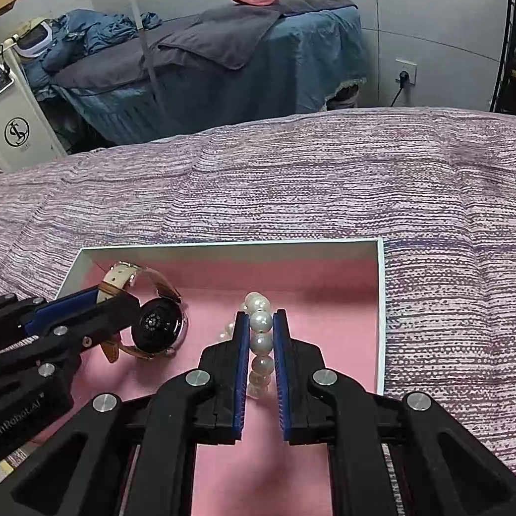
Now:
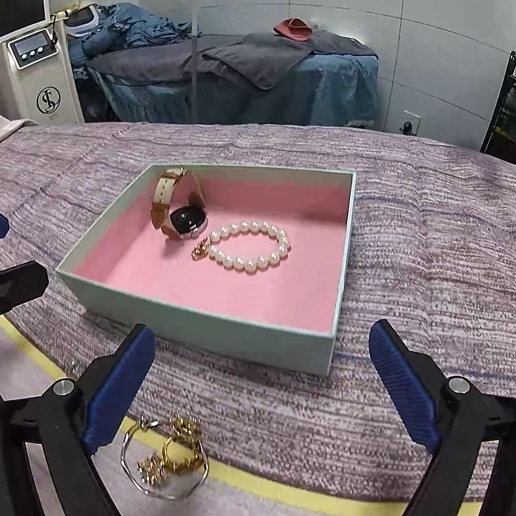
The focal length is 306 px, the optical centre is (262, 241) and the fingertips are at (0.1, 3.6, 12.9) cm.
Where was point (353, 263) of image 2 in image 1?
[387, 378]
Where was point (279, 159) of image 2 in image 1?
[258, 186]
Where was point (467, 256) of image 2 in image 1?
out of view
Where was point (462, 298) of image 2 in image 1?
out of view
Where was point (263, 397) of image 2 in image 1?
out of view
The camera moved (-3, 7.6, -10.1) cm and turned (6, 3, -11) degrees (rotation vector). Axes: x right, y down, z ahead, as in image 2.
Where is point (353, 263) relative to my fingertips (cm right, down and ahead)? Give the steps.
Match in image 1: (387, 378)
Lens distortion: too large to triangulate
Depth ≈ 23.0 cm
Right of the camera ≈ 7.0 cm
Down from the camera ≈ 1.7 cm
Offset = (right, down, depth) - fingertips = (7.0, 1.7, 23.0) - (0.1, 3.6, 12.9) = (6.9, -1.9, 10.1) cm
Between the fingers? no
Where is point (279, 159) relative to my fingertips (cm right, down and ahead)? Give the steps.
Match in image 1: (258, 186)
Lens distortion: small
With the camera's turn undone = (258, 186) rotated by (-6, -3, 11) degrees = (250, 217)
Shift in y = 217 - 159 = 58 px
Pixels from centre = 217 - 241 = -24 px
Depth = (focal length × move down - pixels from centre × move ahead) / shift = (306 × 7.6 - (-24) × (-10.1)) / 58 = (2325.6 - 242.4) / 58 = 2083.2 / 58 = 35.9 cm
Right of the camera ≈ 2.0 cm
Down from the camera ≈ -9.8 cm
Offset = (right, down, depth) - fingertips = (2.0, -9.8, 35.9) - (0.1, 3.6, 12.9) = (1.9, -13.4, 23.0) cm
Between the fingers? no
